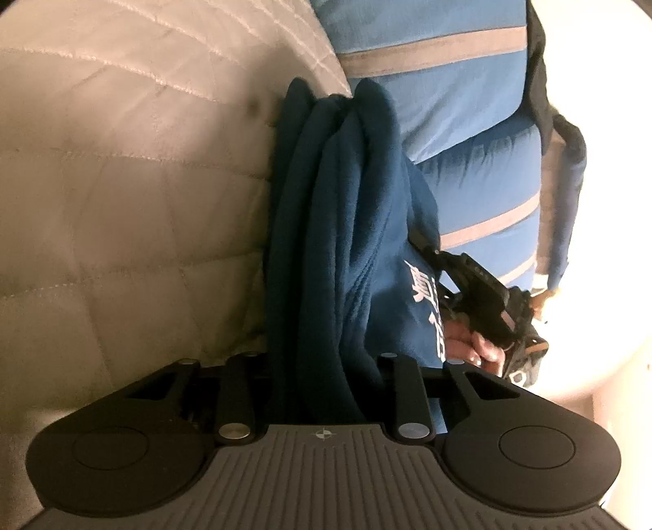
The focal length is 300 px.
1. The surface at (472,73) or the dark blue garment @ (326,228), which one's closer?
the dark blue garment @ (326,228)
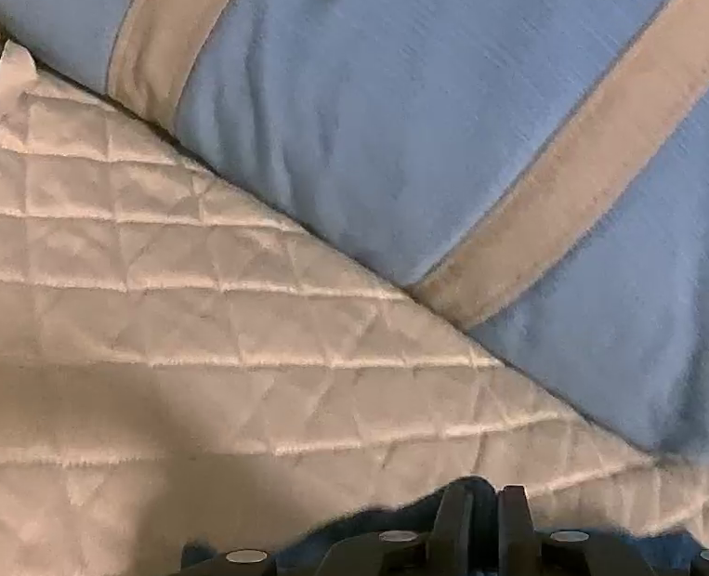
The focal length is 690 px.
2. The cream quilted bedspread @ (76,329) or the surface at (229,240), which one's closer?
the cream quilted bedspread @ (76,329)
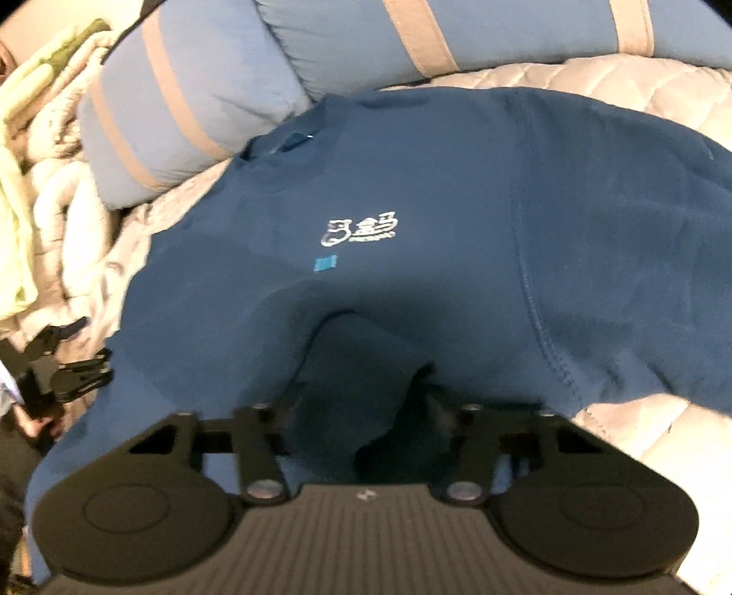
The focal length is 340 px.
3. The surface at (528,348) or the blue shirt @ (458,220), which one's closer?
the surface at (528,348)
